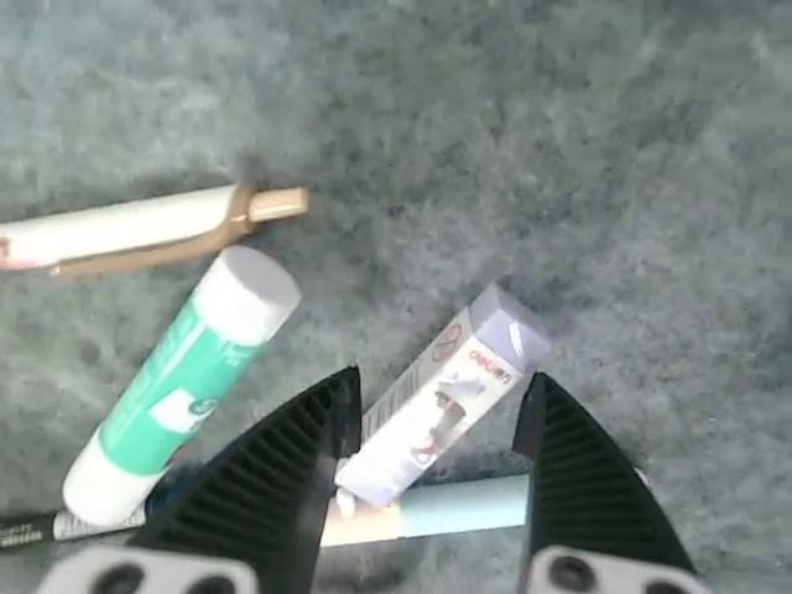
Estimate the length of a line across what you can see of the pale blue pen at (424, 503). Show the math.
Actual span: about 1.2 cm
Opposite edges: (423, 487), (428, 535)
Span in the image = sqrt((428 - 423)^2 + (535 - 487)^2) = 48 px
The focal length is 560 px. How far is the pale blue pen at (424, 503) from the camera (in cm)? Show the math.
Depth = focal length * actual span / span in the image = 560 * 1.2 / 48 = 14.0 cm
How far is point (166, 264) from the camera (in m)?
0.133
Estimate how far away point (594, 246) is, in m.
0.124
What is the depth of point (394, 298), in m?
0.132
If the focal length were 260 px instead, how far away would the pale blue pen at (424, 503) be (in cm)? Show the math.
Depth = focal length * actual span / span in the image = 260 * 1.2 / 48 = 6.5 cm
